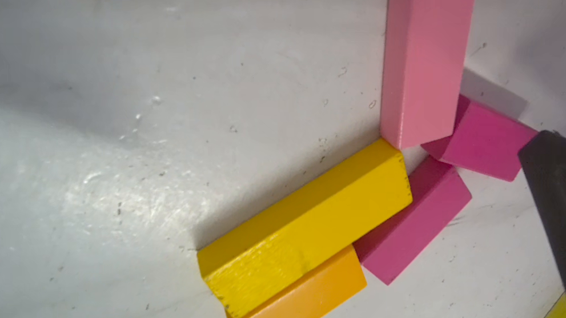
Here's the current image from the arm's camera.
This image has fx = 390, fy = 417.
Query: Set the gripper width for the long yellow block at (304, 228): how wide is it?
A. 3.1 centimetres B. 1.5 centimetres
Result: A.
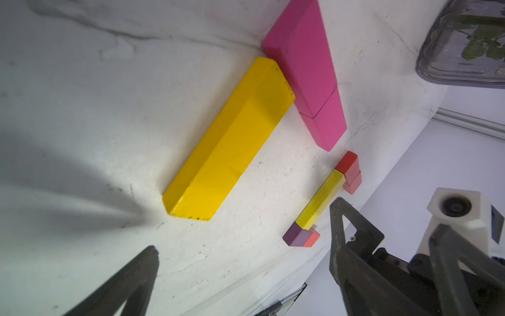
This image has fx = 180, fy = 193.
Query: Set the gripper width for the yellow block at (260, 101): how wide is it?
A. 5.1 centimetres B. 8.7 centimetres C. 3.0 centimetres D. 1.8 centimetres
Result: C.
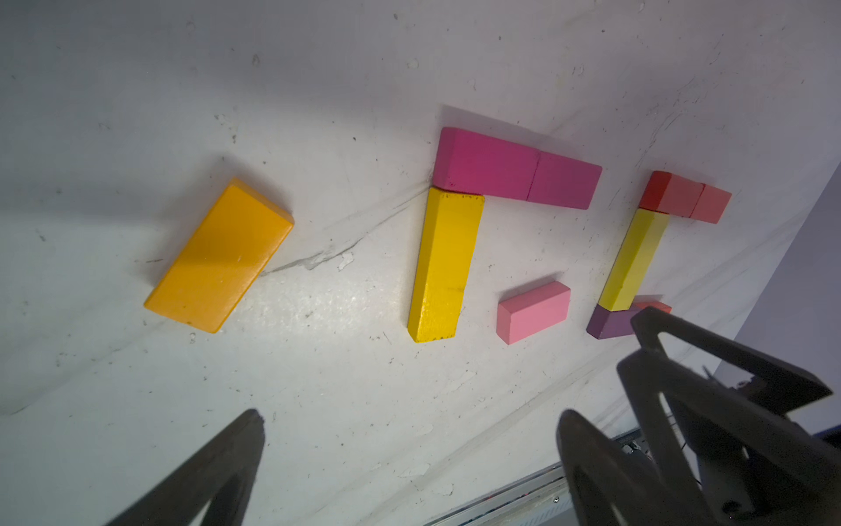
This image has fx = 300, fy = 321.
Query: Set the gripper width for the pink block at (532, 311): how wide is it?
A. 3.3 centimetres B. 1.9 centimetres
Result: A.
